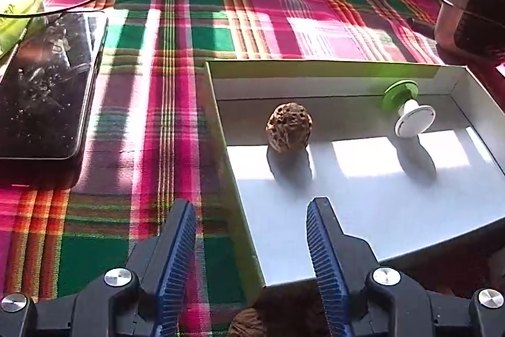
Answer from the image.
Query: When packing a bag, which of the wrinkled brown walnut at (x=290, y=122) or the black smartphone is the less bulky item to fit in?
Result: the wrinkled brown walnut
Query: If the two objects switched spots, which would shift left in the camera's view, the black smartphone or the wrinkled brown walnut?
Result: the wrinkled brown walnut
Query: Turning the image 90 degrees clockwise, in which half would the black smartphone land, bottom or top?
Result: top
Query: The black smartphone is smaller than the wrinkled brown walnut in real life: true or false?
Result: false
